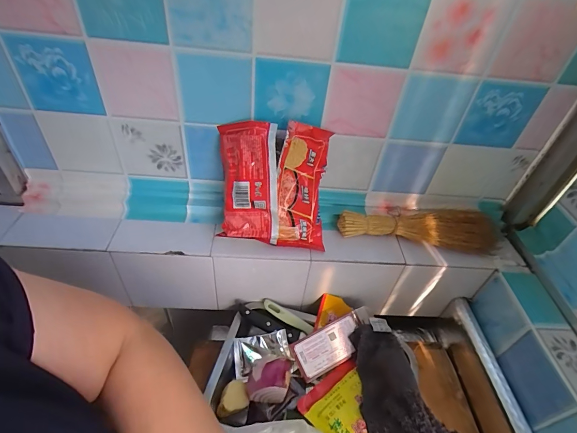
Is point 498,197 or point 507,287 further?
point 498,197

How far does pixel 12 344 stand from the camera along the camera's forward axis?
0.208 metres

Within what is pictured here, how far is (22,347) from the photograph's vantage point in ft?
0.702

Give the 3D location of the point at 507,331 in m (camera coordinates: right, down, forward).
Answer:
(0.328, 0.172, 0.488)

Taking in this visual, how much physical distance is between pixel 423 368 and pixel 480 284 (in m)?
0.171

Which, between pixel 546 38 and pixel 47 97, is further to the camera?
pixel 47 97

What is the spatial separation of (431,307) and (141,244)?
1.670 feet

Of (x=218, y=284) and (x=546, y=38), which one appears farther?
(x=218, y=284)

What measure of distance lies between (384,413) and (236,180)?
14.42 inches

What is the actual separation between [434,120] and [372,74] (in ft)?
0.400

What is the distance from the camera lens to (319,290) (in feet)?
1.828

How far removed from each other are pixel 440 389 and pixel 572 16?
0.539 m

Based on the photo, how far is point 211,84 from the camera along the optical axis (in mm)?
485

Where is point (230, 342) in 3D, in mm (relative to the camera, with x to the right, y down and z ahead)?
(-93, 201, 521)

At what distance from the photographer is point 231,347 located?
51.7cm

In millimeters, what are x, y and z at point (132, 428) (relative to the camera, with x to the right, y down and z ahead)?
(-134, 181, 280)

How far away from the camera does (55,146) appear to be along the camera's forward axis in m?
0.489

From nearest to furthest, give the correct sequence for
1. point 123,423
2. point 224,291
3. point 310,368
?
1. point 123,423
2. point 310,368
3. point 224,291

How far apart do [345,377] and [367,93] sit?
405mm

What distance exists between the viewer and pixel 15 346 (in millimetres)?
210

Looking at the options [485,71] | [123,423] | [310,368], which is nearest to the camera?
[123,423]

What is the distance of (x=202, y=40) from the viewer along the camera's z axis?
1.341ft

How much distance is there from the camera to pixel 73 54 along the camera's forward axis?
400 millimetres
